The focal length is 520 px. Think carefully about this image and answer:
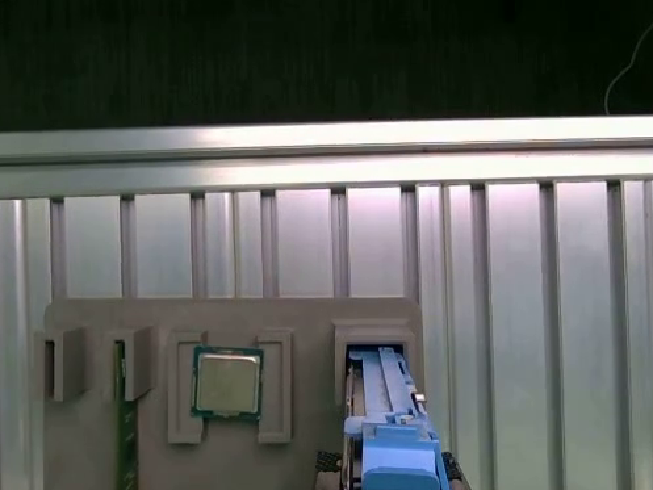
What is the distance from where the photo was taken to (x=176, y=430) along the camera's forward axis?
0.913ft

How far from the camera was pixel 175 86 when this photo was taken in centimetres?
111.4

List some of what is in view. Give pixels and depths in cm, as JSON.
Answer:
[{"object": "processor chip", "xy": [225, 384], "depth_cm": 27.4}, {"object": "disk", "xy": [389, 453], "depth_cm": 12.5}]

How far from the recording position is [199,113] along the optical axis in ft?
3.647

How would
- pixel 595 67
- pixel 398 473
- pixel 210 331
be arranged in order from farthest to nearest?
pixel 595 67, pixel 210 331, pixel 398 473

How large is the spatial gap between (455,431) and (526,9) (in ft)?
3.563

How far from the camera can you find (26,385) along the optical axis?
297 millimetres

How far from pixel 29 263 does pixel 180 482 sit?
0.148 metres

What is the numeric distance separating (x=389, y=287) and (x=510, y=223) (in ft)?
0.256

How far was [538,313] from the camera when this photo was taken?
28.9cm

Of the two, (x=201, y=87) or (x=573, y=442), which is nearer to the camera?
(x=573, y=442)

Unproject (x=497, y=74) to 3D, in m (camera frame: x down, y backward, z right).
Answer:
(-0.369, -1.100, 0.369)

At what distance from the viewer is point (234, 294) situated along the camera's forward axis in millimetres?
294

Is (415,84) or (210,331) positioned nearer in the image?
(210,331)

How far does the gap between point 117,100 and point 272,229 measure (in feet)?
3.169

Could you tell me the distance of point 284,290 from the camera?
0.293 metres

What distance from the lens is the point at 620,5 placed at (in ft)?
3.622

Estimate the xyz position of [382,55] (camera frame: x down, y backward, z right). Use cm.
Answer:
(-40.4, -110.5, 12.2)
